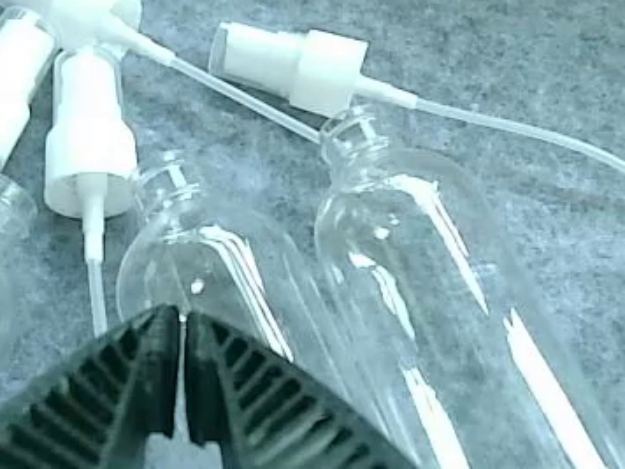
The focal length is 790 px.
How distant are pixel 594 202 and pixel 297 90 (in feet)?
0.30

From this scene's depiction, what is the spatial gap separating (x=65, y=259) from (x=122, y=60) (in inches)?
2.54

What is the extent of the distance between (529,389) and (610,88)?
0.353ft

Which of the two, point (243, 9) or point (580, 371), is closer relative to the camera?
point (580, 371)

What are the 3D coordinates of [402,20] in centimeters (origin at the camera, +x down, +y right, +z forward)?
(-6.8, 2.9, 25.0)

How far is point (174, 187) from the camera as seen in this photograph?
7.73 inches

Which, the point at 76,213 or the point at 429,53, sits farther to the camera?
the point at 429,53

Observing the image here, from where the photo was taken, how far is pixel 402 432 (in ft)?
0.61

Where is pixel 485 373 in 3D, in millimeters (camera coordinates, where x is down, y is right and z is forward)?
(33, 41, 199)

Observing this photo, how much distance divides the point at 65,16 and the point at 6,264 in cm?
6.9

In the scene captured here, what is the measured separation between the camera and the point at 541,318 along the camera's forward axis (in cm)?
21.0

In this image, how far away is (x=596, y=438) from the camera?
198 millimetres

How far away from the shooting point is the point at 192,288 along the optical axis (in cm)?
18.6

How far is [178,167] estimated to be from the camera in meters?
0.20

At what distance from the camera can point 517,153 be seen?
235 mm

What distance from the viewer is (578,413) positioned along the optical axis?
20.0 cm

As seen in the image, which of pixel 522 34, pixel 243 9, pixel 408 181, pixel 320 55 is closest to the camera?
pixel 408 181

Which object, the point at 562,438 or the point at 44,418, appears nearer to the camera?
the point at 44,418

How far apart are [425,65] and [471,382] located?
0.322 feet

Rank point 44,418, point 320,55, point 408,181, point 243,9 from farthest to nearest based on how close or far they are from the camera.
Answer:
point 243,9 > point 320,55 > point 408,181 > point 44,418

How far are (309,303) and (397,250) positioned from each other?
29mm

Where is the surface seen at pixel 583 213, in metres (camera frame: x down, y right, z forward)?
(-0.006, 0.075, 0.229)

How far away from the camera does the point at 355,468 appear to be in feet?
0.31
